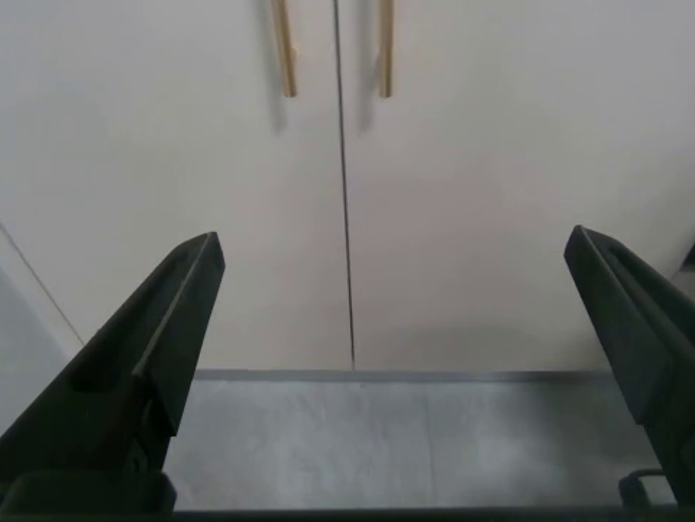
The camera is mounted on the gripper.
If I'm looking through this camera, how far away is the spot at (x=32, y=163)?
Roughly 44.9 cm from the viewpoint.
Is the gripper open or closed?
The gripper is open.
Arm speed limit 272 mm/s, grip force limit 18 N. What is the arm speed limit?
272 mm/s
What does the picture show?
Two dark gripper fingers are in front of a pair of white doors with gold-coloured handles, above a grey surface.
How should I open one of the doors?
Grip its handle firmly and pull gently, leaving room for the door to swing.
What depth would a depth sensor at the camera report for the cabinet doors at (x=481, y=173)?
It's 43.6 cm away.
